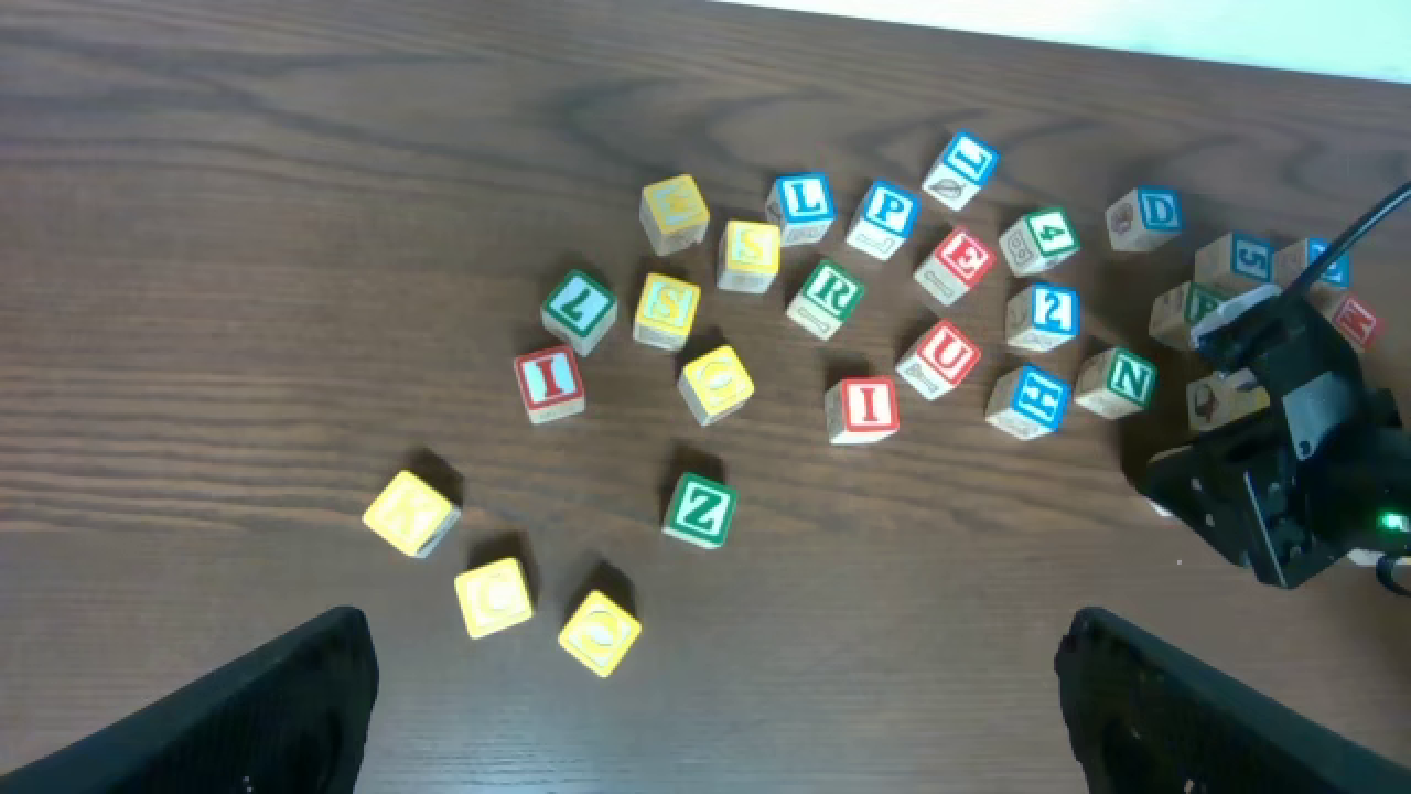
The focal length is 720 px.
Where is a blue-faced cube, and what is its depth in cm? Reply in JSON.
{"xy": [801, 210], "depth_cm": 41.4}
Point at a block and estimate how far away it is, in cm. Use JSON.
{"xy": [600, 631], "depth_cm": 34.0}
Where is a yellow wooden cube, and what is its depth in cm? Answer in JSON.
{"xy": [492, 592], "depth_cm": 33.6}
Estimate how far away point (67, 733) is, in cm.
32.0
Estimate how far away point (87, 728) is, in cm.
32.2
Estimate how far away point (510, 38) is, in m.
0.45
